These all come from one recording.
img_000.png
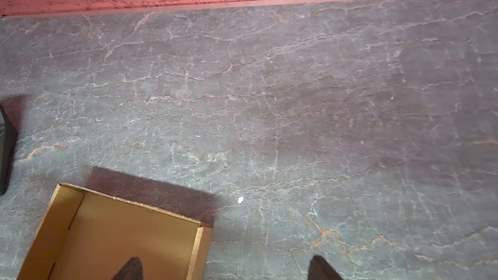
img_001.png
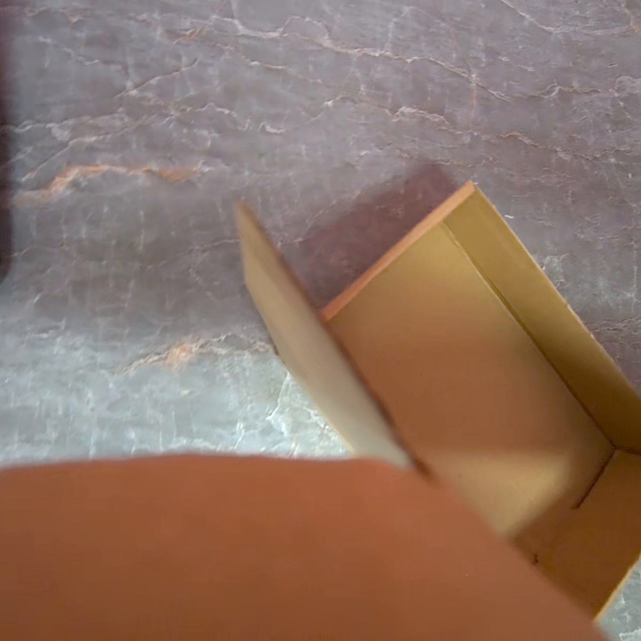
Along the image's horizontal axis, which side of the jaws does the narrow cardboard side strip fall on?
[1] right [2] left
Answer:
[1]
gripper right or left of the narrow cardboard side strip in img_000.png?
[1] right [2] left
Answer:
[1]
